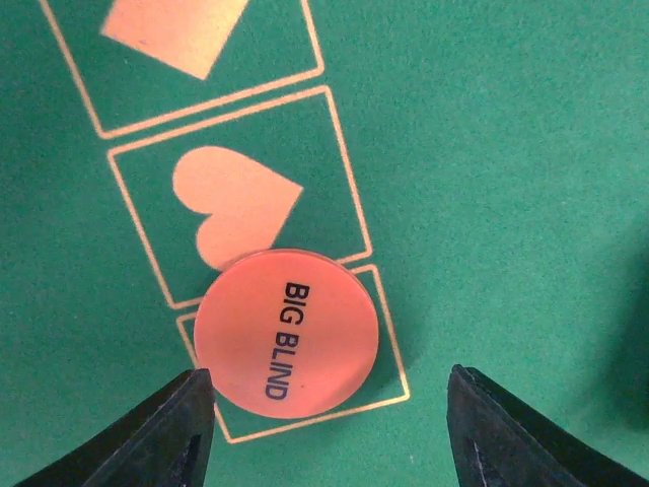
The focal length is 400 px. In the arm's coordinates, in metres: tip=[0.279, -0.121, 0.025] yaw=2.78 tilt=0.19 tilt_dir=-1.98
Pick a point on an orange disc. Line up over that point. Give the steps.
Orange disc: pixel (287, 322)
Where the gripper would land: (330, 360)
Offset right in the image ≈ -0.011 m
Offset up in the image ≈ 0.012 m
Image right, in the arm's axes = (cos(yaw), sin(yaw)) = (cos(2.78), sin(2.78)) = (-0.935, 0.354)
Image up, in the arm's axes = (-sin(yaw), cos(yaw)) = (-0.354, -0.935)
Move = offset right × image right + offset up × image up = -0.011 × (-0.935, 0.354) + 0.012 × (-0.354, -0.935) = (0.006, -0.015) m
Goal = tip + move = (0.279, -0.121) + (0.006, -0.015) = (0.285, -0.136) m
Length of the move = √(0.006² + (-0.015)²) = 0.016 m
Lined up before the move (within 0.02 m)? 0.016 < 0.02, so yes
